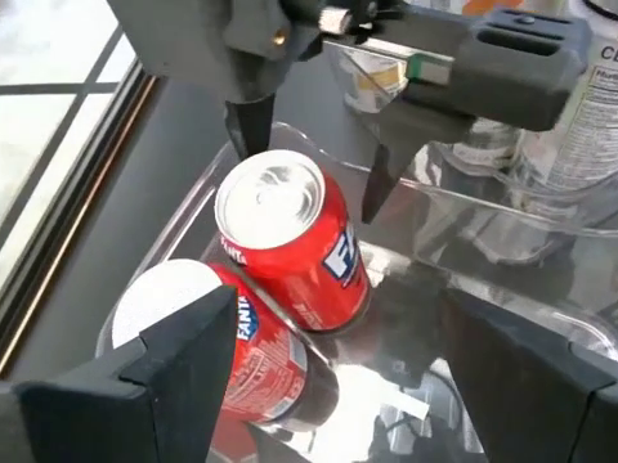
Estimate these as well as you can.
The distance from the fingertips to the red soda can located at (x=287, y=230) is 0.076 m.
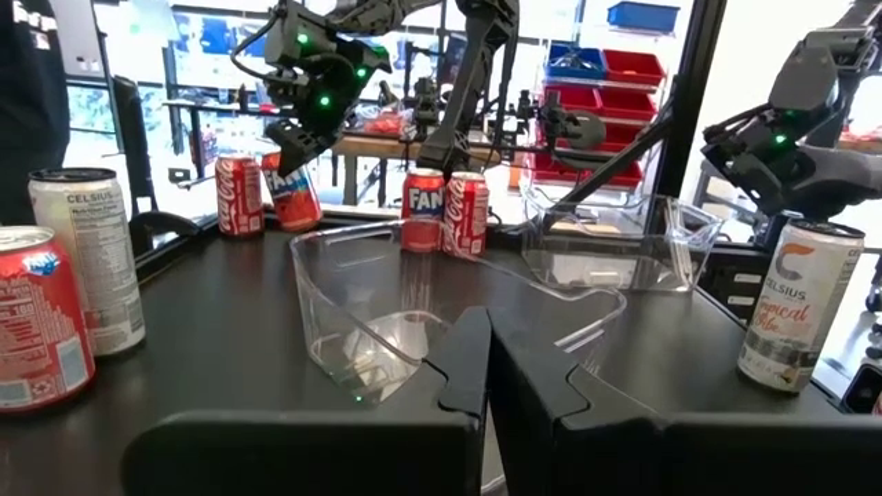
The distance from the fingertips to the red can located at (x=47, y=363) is 0.358 m.
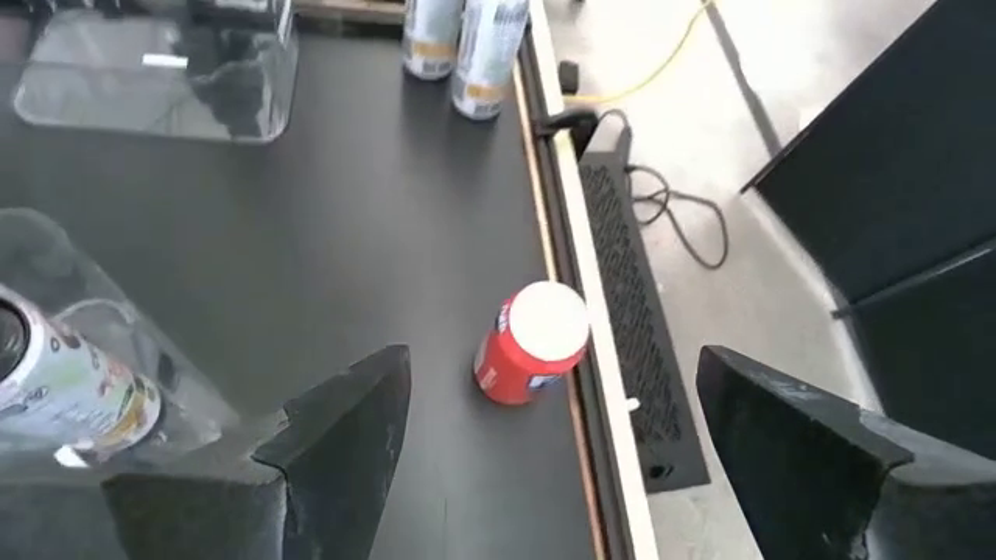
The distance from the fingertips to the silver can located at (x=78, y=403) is 0.297 m.
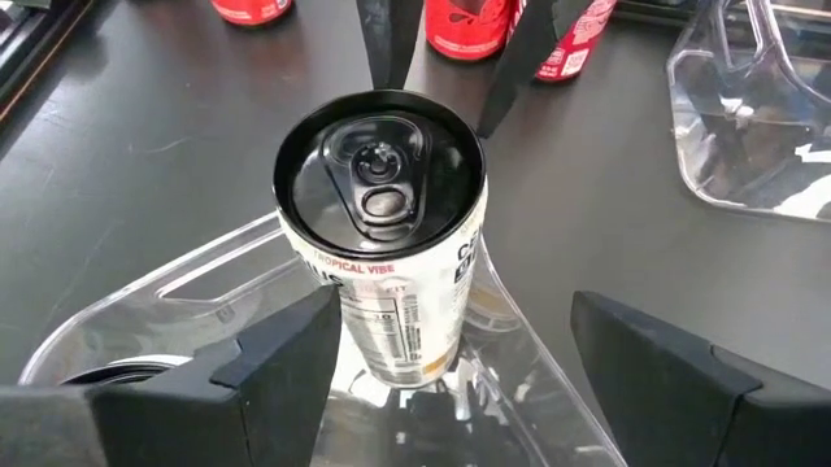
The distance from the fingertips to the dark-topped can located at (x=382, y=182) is 0.039 m.
